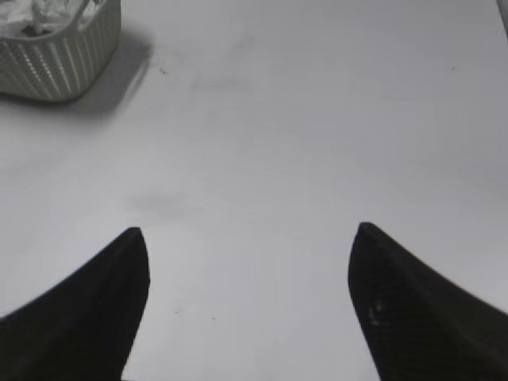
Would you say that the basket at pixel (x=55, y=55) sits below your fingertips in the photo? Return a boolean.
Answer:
false
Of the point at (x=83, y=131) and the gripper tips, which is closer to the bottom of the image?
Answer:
the gripper tips
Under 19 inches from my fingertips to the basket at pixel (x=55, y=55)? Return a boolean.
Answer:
true
